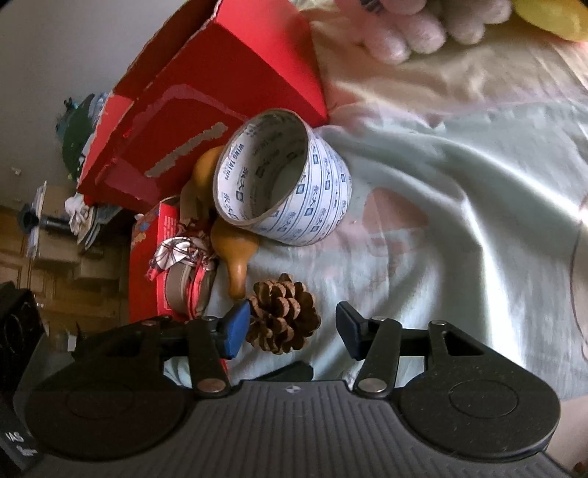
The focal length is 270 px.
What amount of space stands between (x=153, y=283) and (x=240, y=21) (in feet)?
0.748

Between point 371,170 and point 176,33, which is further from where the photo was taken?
point 176,33

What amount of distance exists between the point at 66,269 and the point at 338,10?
2.252 m

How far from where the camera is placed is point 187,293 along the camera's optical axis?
0.713ft

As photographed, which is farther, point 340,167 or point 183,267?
point 183,267

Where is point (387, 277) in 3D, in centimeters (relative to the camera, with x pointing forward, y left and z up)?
(15.6, -5.5, -2.3)

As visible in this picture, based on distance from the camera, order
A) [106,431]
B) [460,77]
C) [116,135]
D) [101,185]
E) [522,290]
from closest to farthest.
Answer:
[106,431]
[522,290]
[460,77]
[116,135]
[101,185]

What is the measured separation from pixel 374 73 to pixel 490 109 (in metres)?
0.100

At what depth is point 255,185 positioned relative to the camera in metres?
0.205

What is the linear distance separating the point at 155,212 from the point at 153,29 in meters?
0.699

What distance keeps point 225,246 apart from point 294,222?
0.068m

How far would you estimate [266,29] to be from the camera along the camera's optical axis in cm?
15.7

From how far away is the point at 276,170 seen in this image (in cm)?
21.6

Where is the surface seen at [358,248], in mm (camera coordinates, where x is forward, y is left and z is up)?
(170, -40, -6)

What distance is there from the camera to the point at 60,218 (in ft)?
2.558

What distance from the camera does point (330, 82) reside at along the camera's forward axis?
21.3 cm

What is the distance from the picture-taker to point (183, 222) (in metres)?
0.246

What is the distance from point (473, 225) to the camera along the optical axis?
12.8 centimetres

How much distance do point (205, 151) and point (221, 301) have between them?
0.438 feet

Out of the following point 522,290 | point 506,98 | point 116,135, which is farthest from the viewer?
point 116,135

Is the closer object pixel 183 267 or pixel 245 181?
pixel 245 181

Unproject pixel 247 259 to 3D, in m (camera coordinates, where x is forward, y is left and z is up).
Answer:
(0.206, 0.035, -0.016)

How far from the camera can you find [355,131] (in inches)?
7.10
